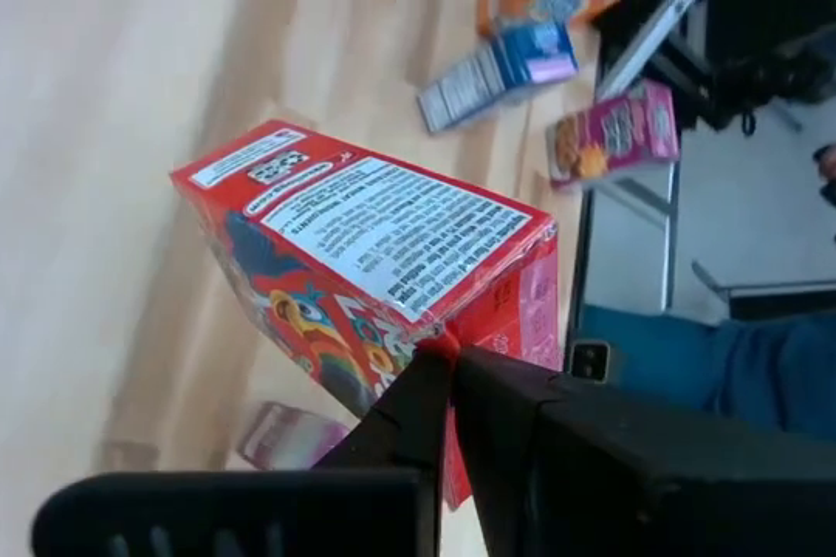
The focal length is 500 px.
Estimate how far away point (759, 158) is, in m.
2.634
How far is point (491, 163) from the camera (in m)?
0.523
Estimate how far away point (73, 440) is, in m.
0.298
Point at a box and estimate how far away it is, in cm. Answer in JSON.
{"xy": [381, 256], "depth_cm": 11.9}
